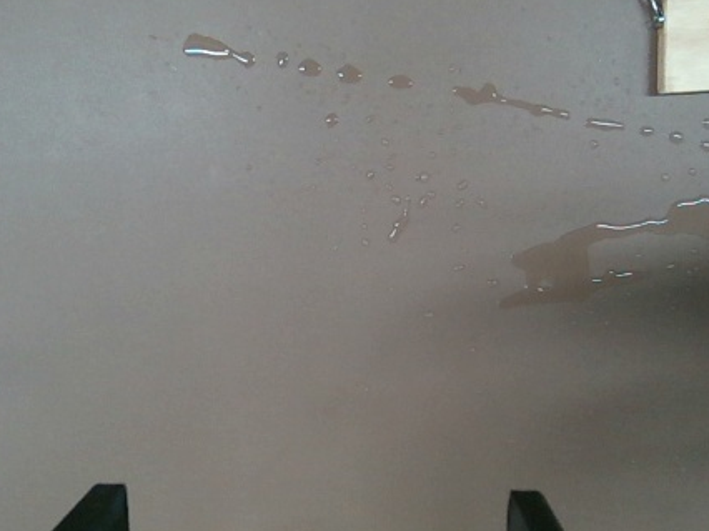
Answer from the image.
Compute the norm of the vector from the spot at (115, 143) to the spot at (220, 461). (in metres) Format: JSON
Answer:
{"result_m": 0.332}
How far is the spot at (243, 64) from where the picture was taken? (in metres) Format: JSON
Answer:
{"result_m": 0.590}
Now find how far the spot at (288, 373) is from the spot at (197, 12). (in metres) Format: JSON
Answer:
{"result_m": 0.349}
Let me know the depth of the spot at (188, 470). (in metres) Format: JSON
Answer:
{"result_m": 0.664}
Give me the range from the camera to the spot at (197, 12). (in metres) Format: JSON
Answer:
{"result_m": 0.581}
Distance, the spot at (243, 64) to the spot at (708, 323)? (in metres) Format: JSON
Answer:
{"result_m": 0.519}
